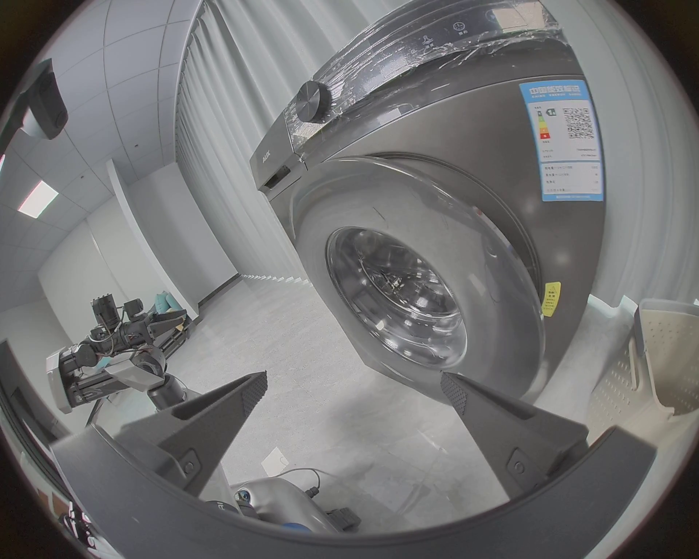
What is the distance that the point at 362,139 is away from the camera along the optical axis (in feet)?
0.67

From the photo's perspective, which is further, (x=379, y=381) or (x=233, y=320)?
(x=233, y=320)

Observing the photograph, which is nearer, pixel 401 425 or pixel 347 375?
pixel 401 425

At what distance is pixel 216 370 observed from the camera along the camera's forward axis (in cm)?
118.0

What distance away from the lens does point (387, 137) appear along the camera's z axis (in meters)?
0.18

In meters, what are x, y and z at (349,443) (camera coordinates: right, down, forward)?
(-0.002, 0.552, 0.512)

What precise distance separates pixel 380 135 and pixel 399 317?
40.3 centimetres

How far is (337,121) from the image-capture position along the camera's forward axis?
7.84 inches

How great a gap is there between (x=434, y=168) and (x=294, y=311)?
4.705 ft

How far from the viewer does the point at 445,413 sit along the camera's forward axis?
0.48m

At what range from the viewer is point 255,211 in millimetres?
1611

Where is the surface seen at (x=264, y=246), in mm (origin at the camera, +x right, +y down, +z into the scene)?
(-942, -359, 1964)

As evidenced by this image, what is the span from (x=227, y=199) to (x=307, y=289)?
1.46 metres

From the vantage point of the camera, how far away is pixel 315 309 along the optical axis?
136.2 centimetres

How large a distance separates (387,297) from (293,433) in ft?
2.15

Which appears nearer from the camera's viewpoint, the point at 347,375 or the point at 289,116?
the point at 289,116

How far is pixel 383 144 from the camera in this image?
0.19 m

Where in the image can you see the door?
(398, 298)
